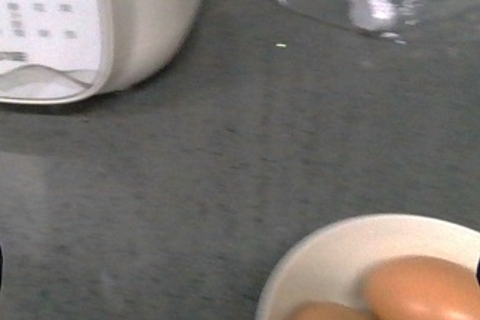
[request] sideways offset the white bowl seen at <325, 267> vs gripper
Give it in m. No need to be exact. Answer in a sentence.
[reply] For the fingers to line up with the white bowl seen at <325, 267>, the hand should shift 0.05 metres to the right.
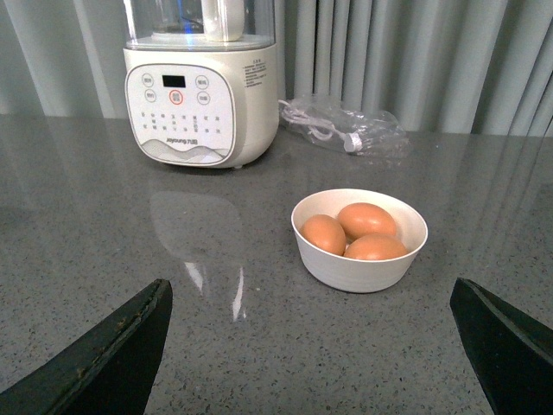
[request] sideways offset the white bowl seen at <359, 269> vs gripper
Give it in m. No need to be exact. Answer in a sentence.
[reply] For the fingers to line up with the white bowl seen at <359, 269>, the hand should shift 0.05 metres to the right.
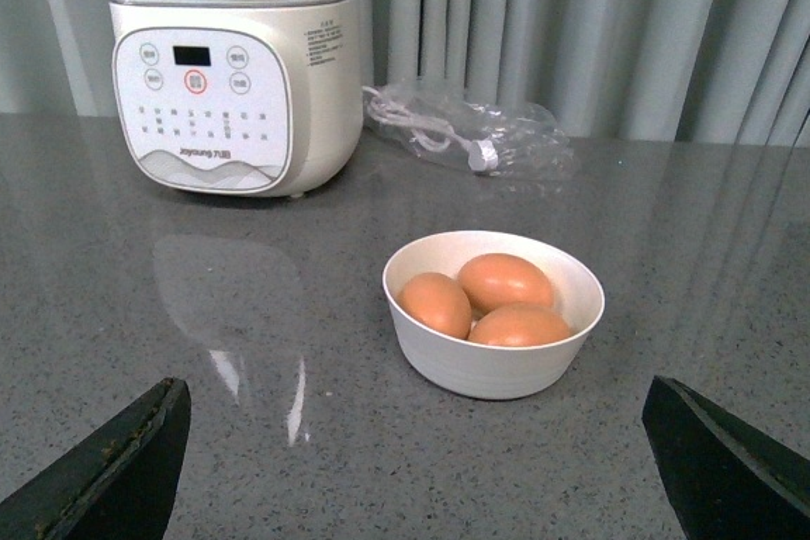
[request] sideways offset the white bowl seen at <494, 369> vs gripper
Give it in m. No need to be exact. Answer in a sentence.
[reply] For the fingers to line up with the white bowl seen at <494, 369>, the hand should shift 0.06 metres to the right.
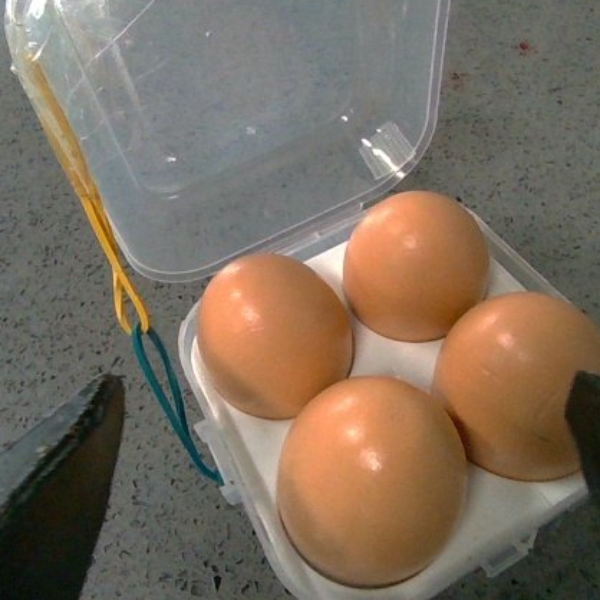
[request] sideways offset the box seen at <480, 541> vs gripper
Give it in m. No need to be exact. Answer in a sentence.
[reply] For the fingers to line up with the box seen at <480, 541>, the hand should shift 0.03 metres to the right.
